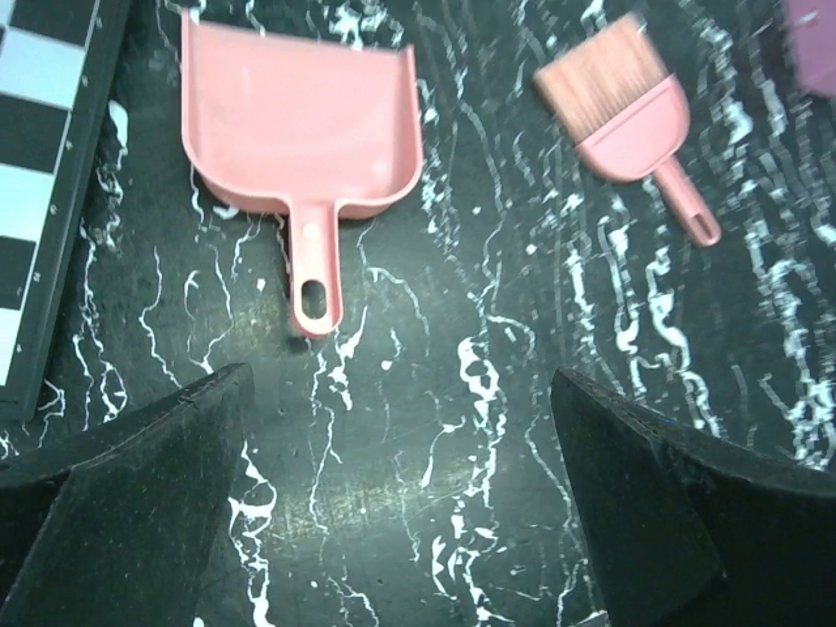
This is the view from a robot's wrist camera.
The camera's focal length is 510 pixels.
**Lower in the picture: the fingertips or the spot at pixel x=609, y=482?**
the spot at pixel x=609, y=482

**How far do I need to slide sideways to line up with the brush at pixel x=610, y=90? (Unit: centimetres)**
right 16.2 cm

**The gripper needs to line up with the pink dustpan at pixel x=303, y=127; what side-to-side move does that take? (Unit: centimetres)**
left 6.5 cm

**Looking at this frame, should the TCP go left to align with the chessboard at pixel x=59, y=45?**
yes

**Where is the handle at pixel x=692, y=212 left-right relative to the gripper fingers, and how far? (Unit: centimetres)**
right 23.3 cm

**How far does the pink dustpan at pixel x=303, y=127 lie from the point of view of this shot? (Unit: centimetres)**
32.2 cm

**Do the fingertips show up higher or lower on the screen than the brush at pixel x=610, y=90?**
lower

